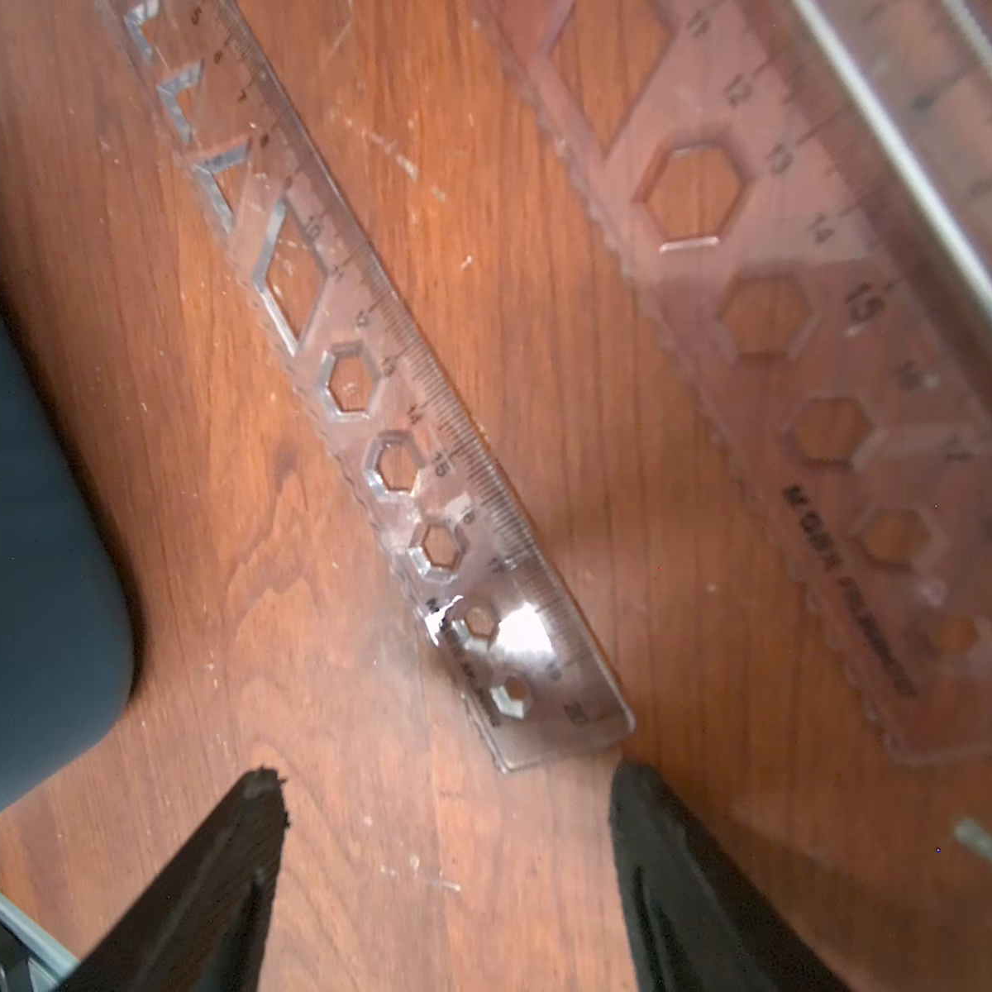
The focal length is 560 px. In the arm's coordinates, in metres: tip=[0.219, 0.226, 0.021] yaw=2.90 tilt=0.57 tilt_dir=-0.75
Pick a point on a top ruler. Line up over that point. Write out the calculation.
Top ruler: pixel (970, 407)
Going straight down, the gripper lands at: (496, 763)
Gap right in the picture ≈ 0.060 m
Gap up in the picture ≈ 0.065 m
Picture right, in the arm's axes = (cos(yaw), sin(yaw)) = (cos(2.90), sin(2.90)) = (-0.971, 0.239)
Picture up, in the arm's axes = (-sin(yaw), cos(yaw)) = (-0.239, -0.971)
Move = gap right × picture right + gap up × picture up = 0.060 × (-0.971, 0.239) + 0.065 × (-0.239, -0.971) = (-0.074, -0.049) m
New position = tip + move = (0.219, 0.226) + (-0.074, -0.049) = (0.145, 0.177) m
Length of the move = √((-0.074)² + (-0.049)²) = 0.089 m
Lined up before the move (within 0.02 m)? 0.089 ≥ 0.02, so no
